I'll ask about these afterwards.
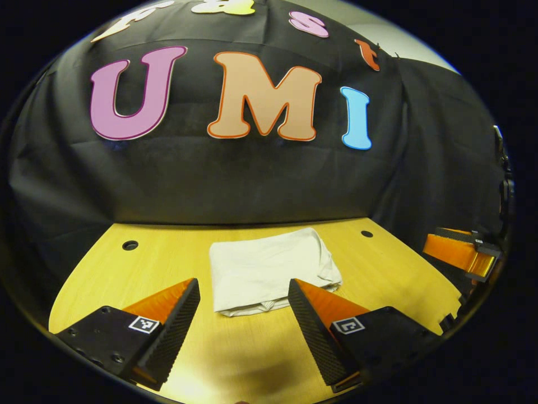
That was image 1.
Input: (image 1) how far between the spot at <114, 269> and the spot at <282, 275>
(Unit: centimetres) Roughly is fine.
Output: 43 cm
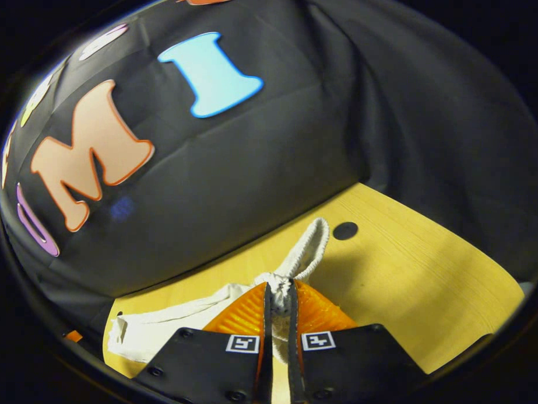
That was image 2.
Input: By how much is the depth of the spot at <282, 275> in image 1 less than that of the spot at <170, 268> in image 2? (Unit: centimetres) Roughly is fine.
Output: 10 cm
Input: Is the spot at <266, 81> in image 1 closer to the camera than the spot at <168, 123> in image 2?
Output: No
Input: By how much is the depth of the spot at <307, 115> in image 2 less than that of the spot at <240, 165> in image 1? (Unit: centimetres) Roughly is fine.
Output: 11 cm
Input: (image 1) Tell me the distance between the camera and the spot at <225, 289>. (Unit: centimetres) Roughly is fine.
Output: 29 cm
